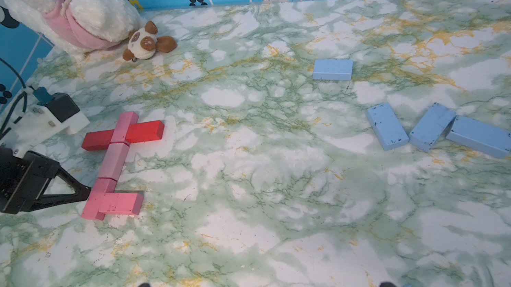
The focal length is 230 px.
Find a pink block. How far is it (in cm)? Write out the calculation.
Position in the image: (128, 117)
Opposite edges: (117, 142), (131, 112)
Size in the image = √((131 − 117)² + (142 − 112)²) = 33 px
True size ≈ 5.8 cm
Distance from the camera = focal length × true size ÷ size in the image = 230 × 5.8 ÷ 33 = 40.4 cm
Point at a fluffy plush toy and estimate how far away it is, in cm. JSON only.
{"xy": [145, 43], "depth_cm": 47.1}
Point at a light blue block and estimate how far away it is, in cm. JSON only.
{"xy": [479, 135], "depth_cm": 28.0}
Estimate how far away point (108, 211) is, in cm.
34.0
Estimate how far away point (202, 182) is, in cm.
34.2
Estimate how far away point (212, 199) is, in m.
0.327
